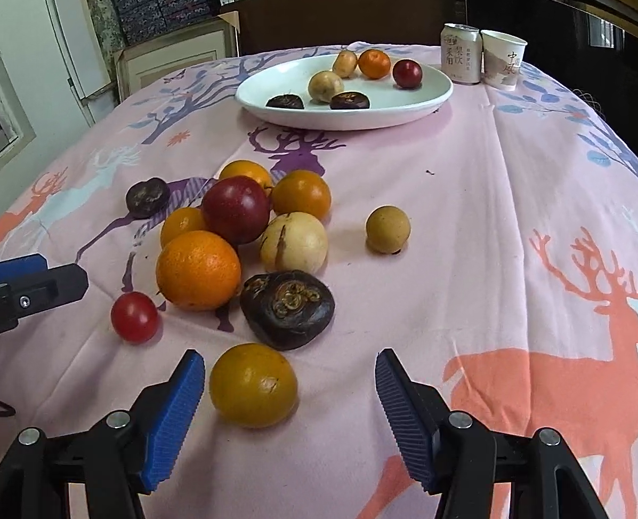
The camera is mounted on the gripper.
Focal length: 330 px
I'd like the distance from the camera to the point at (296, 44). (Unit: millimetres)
around 1070 millimetres
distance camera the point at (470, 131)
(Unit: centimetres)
around 29.8 centimetres
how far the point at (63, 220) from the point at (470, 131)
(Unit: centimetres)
around 43.8 centimetres
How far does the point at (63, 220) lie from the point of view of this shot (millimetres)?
around 271 millimetres
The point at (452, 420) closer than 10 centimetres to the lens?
yes
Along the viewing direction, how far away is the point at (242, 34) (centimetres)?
around 106.0 centimetres
